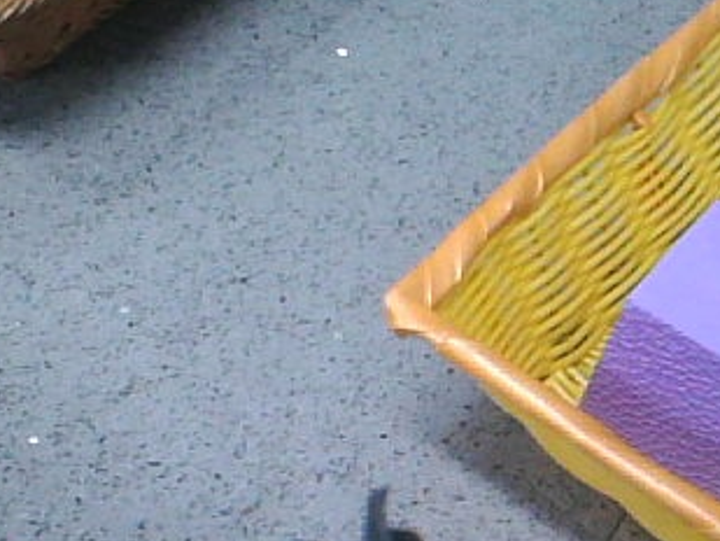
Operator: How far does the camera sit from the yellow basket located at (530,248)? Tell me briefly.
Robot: Depth: 14.9 inches.
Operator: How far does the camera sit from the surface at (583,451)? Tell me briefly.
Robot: Depth: 12.1 inches.
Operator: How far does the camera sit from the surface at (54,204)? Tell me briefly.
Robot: Depth: 18.1 inches.
